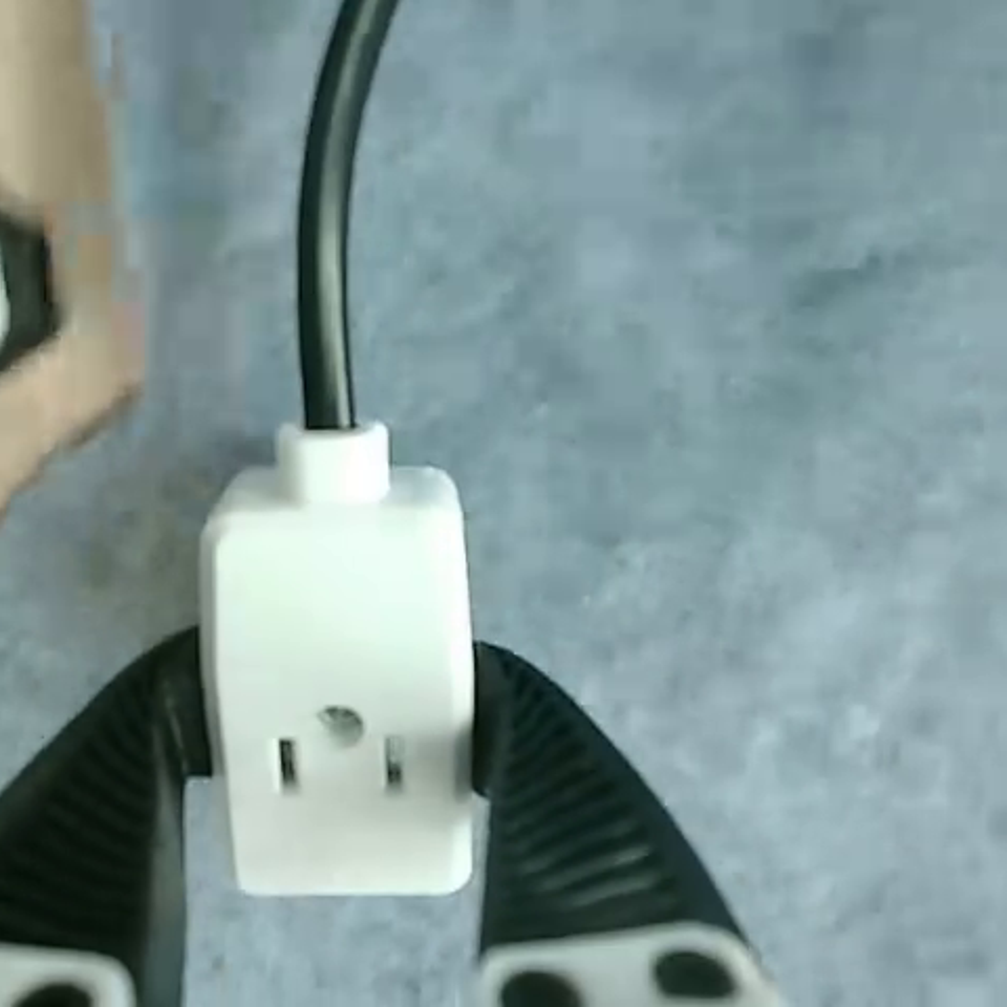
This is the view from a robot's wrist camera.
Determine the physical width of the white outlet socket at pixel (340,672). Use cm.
My estimate is 3.2 centimetres.
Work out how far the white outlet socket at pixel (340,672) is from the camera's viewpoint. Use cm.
It's 11.0 centimetres away.
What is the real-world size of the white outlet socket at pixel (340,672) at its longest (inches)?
2.2 inches end to end.
